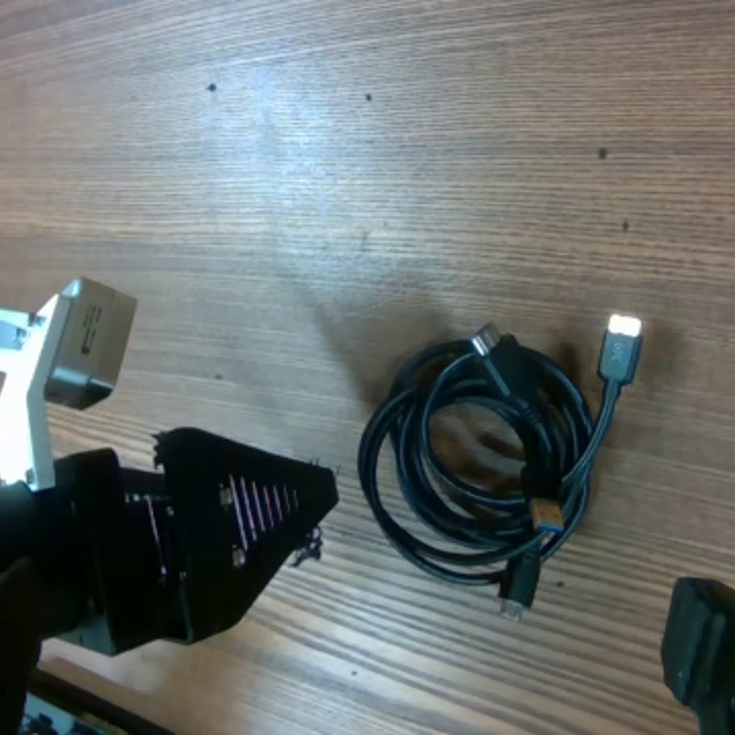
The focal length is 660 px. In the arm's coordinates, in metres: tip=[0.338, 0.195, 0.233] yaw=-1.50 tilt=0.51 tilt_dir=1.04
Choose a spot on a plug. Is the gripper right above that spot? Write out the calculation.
Plug: at (621, 344)
Spot straight below the gripper: (582, 373)
Error right in the image: about 0.018 m
Error up in the image: about 0.018 m
Image right, in the arm's axes = (cos(yaw), sin(yaw)) = (cos(-1.50), sin(-1.50)) = (0.071, -0.997)
Image up, in the arm's axes = (-sin(yaw), cos(yaw)) = (0.997, 0.071)
Move = error right * image right + error up * image up = 0.018 * (0.071, -0.997) + 0.018 * (0.997, 0.071) = (0.019, -0.017) m
Target = tip + move = (0.338, 0.195) + (0.019, -0.017) = (0.357, 0.178) m
Distance to move = sqrt(0.019^2 + (-0.017)^2) = 0.025 m
Lined up (within 0.02 m)? 0.025 >= 0.02, so no
